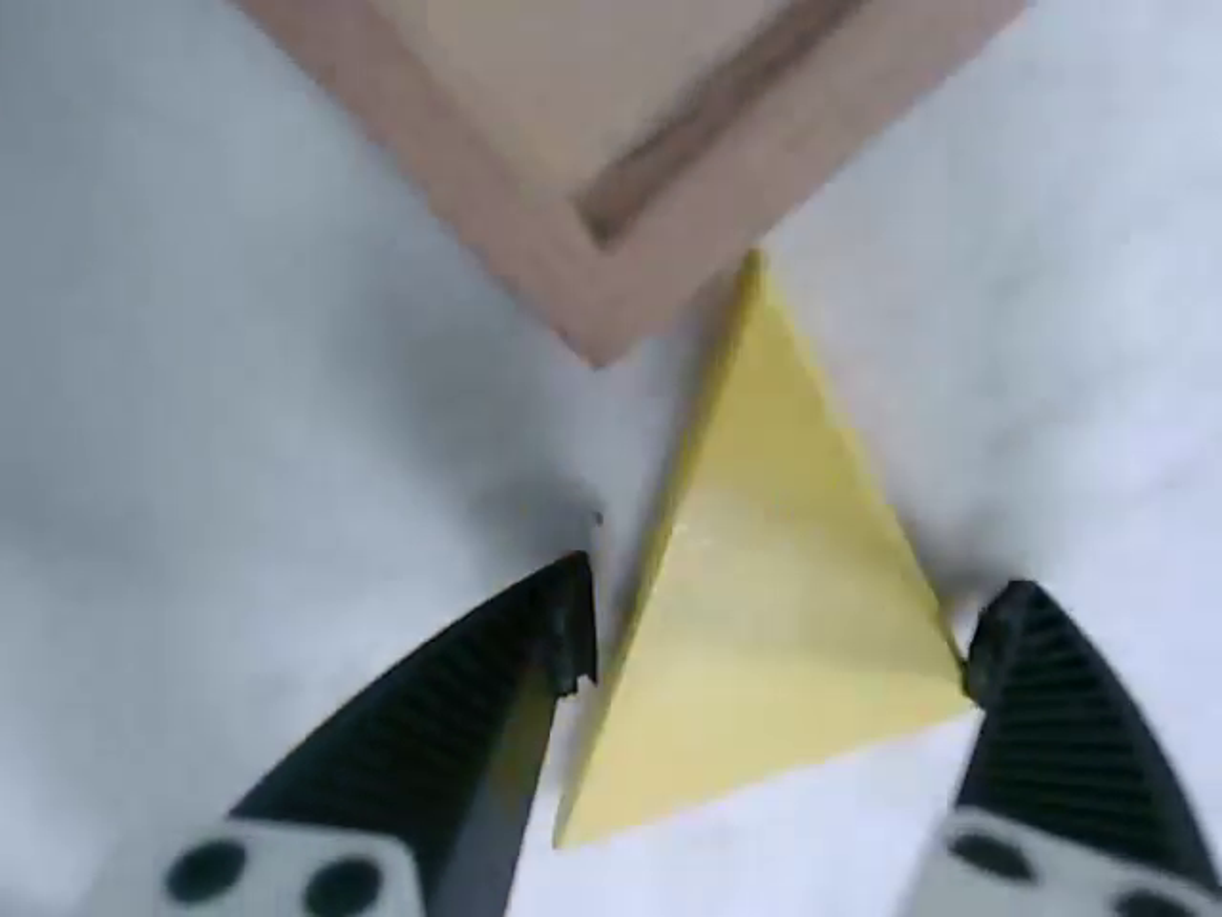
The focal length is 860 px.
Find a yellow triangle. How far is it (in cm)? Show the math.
Location: (787, 644)
Endpoints: (653, 547), (950, 648)
Span in the image = sqrt((950 - 653)**2 + (648 - 547)**2) = 314 px
Actual span ~ 4.3 cm
Depth = focal length * actual span / span in the image = 860 * 4.3 / 314 = 11.8 cm
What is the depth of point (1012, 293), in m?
0.097
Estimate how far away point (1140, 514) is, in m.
0.110
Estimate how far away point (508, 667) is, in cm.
10.2
